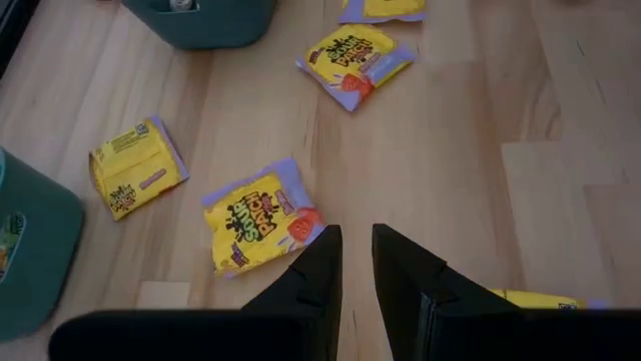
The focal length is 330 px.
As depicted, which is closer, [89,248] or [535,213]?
[535,213]

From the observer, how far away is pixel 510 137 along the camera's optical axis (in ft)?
0.784

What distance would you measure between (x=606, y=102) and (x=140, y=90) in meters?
0.406

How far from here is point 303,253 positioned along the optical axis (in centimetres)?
8.2

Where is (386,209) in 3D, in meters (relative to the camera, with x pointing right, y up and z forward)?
(0.046, -0.019, 0.237)

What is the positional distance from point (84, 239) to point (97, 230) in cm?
1.3

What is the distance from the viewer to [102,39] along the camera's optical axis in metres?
0.372

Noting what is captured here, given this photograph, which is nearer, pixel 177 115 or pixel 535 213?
pixel 535 213

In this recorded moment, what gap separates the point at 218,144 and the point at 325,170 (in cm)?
10.0

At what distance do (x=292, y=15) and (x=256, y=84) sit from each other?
0.287 feet

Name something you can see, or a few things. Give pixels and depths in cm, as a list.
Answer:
- purple-edged packet (261, 215): 23.5 cm

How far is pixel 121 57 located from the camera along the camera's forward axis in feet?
1.160

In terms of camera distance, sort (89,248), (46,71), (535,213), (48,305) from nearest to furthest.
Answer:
1. (535,213)
2. (48,305)
3. (89,248)
4. (46,71)

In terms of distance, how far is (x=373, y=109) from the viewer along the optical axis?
269mm

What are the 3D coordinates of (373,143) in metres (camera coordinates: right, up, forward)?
(0.040, 0.031, 0.258)

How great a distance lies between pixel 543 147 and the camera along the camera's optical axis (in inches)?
9.12

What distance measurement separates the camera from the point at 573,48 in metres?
0.256

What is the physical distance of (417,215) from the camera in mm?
231
